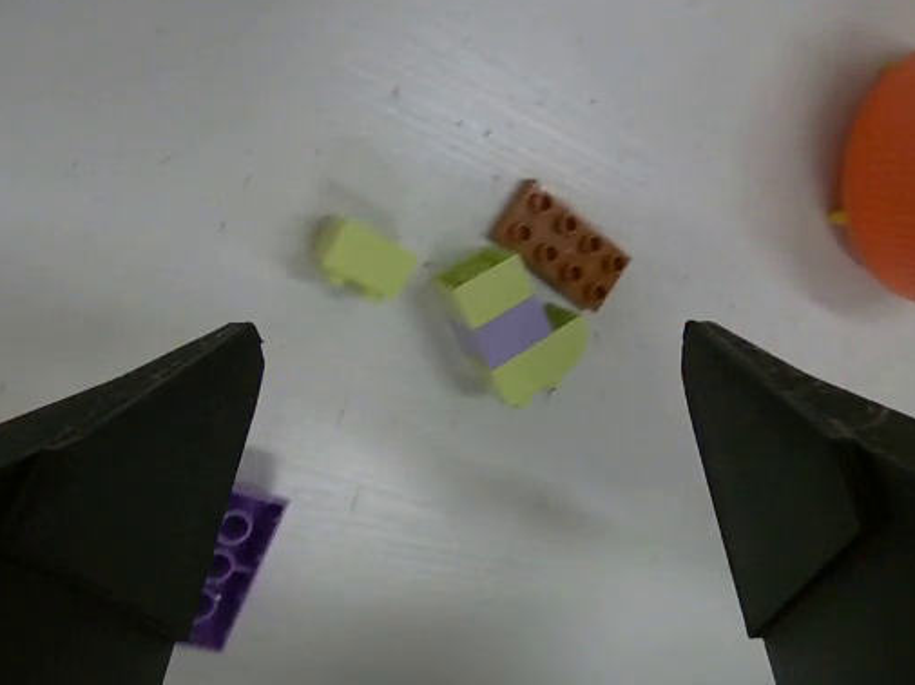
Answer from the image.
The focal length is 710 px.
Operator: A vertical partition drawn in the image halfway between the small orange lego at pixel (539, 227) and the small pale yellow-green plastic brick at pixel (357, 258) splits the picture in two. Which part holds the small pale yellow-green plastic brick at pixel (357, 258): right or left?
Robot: left
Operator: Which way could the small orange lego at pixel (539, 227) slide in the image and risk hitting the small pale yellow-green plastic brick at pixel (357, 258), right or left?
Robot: left
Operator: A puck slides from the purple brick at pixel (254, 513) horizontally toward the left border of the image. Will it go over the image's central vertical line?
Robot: no
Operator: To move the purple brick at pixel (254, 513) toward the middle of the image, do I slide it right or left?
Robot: right
